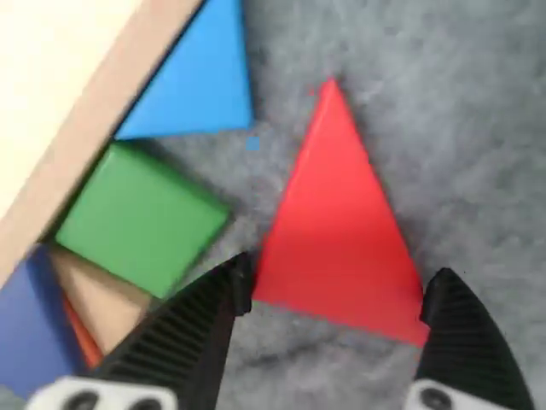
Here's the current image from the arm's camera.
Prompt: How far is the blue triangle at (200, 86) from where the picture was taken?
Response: 3.8 inches

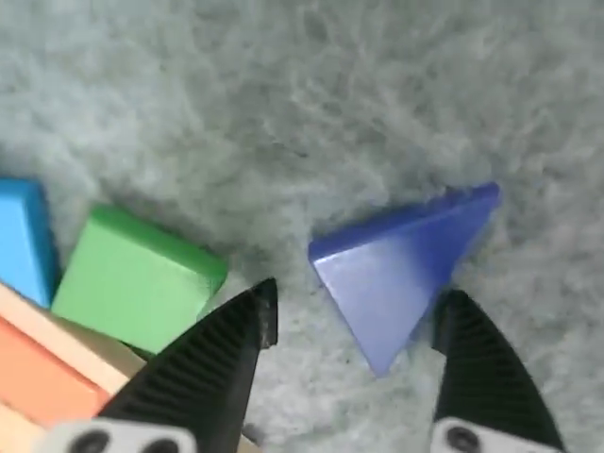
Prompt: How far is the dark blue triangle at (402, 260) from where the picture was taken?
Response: 4.3 inches

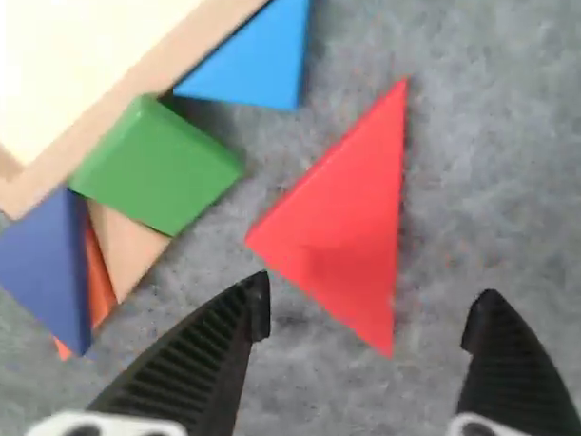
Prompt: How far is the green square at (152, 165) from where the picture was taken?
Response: 4.9 inches

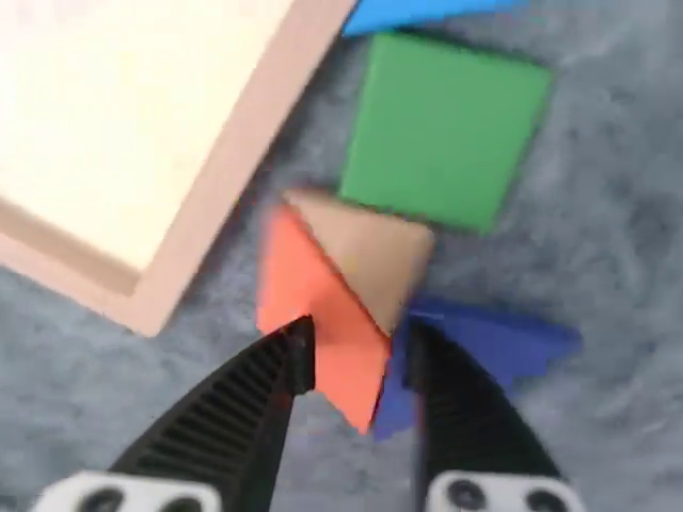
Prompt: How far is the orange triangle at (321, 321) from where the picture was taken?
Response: 5.0 inches

